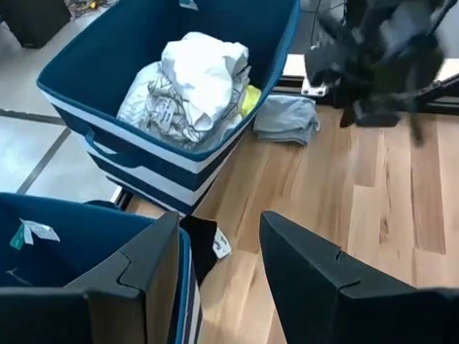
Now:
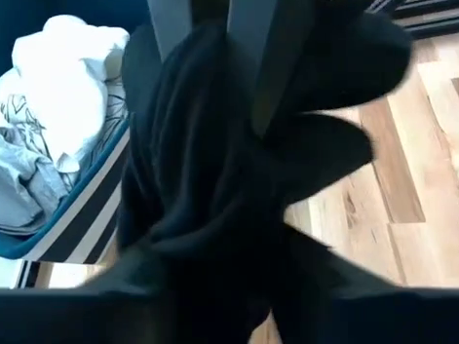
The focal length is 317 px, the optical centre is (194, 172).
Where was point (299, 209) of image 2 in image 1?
[342, 219]
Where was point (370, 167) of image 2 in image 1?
[410, 203]
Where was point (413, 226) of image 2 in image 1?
[434, 255]
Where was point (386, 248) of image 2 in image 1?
[406, 265]
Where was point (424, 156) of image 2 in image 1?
[458, 206]
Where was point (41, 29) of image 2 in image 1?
[180, 38]
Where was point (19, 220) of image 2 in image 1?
hidden
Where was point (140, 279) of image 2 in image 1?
on the gripper
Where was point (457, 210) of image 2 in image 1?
out of view
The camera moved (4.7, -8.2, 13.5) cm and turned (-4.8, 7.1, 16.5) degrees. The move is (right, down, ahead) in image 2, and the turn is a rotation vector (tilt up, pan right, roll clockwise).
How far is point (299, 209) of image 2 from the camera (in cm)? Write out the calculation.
In image 1: (342, 219)
Lens distortion: small
Without the rotation = (342, 219) rotated by (4.8, -7.1, -16.5) degrees = (300, 155)
Shift in y = 155 − 209 = -54 px
Pixels from centre = 155 − 172 = -17 px
Depth = (focal length × move down − pixels from centre × move ahead) / shift = (317 × (-8.2) − (-17) × 13.5) / (-54) = (-2599.4 − (-229.5)) / (-54) = -2369.9 / (-54) = 43.9 cm
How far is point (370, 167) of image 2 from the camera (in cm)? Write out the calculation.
In image 1: (410, 203)
Lens distortion: small
Without the rotation = (410, 203) rotated by (4.8, -7.1, -16.5) degrees = (354, 123)
Shift in y = 123 − 167 = -44 px
Pixels from centre = 123 − 172 = -49 px
Depth = (focal length × move down − pixels from centre × move ahead) / shift = (317 × (-8.2) − (-49) × 13.5) / (-44) = (-2599.4 − (-661.5)) / (-44) = -1937.9 / (-44) = 44.0 cm
